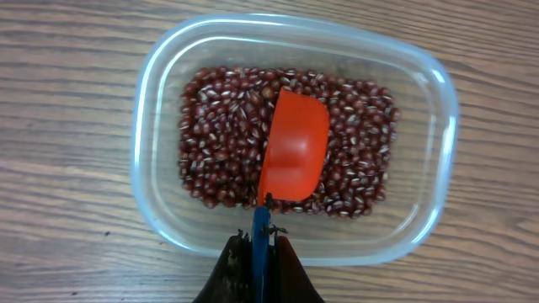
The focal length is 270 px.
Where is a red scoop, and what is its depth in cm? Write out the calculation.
Pixel: (292, 164)
Edges: (285, 200), (307, 96)
Size in the image = √((307 − 285)² + (200 − 96)²) = 106 px
Real size ≈ 5.9 cm
Depth = focal length × real size ÷ size in the image = 270 × 5.9 ÷ 106 = 15.0 cm
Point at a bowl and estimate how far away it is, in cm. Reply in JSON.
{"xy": [229, 39], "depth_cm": 18.7}
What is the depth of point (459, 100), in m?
0.217
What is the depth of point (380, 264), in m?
0.224
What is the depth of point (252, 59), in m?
0.191
